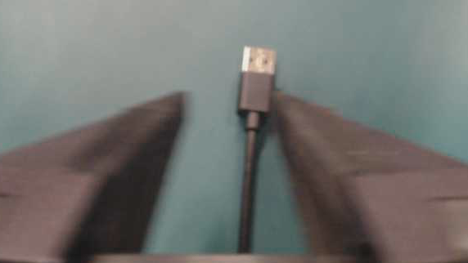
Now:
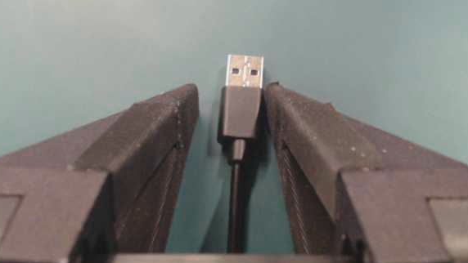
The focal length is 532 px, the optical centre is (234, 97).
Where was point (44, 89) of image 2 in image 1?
[117, 87]
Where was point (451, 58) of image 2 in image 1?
[424, 88]
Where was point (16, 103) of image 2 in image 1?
[94, 96]
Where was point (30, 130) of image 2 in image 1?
[105, 117]
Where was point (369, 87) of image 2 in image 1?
[363, 104]
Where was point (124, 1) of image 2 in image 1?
[181, 27]
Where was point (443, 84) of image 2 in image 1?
[417, 106]
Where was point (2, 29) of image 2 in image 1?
[85, 40]
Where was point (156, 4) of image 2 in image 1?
[206, 31]
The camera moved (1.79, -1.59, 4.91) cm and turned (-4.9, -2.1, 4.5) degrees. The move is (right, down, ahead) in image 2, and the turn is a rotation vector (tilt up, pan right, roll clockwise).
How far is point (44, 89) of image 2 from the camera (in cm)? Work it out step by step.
Match in image 1: (117, 87)
Lens distortion: small
Corrected for the turn = (117, 87) rotated by (4.9, 2.1, -4.5) degrees = (135, 50)
Shift in x = 135 - 44 = 91 px
Pixels from centre = 135 - 234 = -99 px
Depth = (focal length * move right - pixels from centre * move ahead) / shift = (532 * 1.79 - (-99) * 4.91) / 91 = (952.28 - (-486.09)) / 91 = 1438.37 / 91 = 15.8 cm
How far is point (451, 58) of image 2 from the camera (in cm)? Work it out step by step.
Match in image 1: (424, 88)
Lens distortion: small
Corrected for the turn = (424, 88) rotated by (4.9, 2.1, -4.5) degrees = (444, 26)
Shift in y = 26 - 58 = -32 px
Pixels from centre = 26 - 97 = -71 px
Depth = (focal length * move down - pixels from centre * move ahead) / shift = (532 * (-1.59) - (-71) * 4.91) / (-32) = (-845.88 - (-348.61)) / (-32) = -497.27 / (-32) = 15.5 cm
